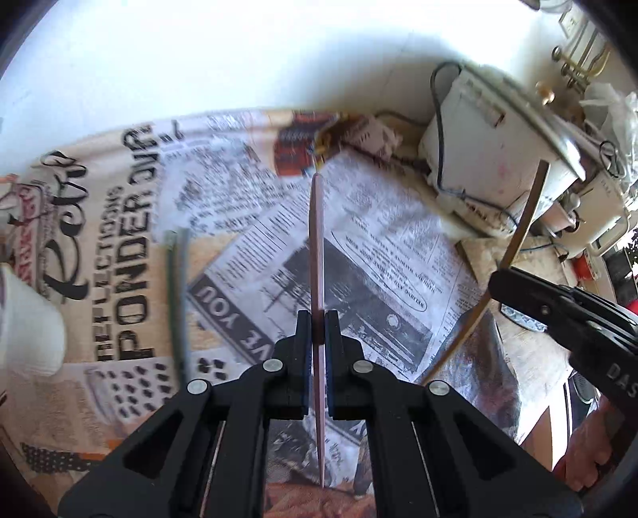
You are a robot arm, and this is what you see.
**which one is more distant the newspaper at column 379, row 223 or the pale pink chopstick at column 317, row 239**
The more distant is the newspaper.

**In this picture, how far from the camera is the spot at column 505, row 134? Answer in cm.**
Approximately 19.8 cm.

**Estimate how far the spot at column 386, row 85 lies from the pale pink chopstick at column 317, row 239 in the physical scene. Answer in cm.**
Just about 32.0 cm.

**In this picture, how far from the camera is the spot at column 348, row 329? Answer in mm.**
It's roughly 214 mm from the lens.

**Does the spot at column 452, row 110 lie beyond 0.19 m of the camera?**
Yes

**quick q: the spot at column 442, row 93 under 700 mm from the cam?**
Yes

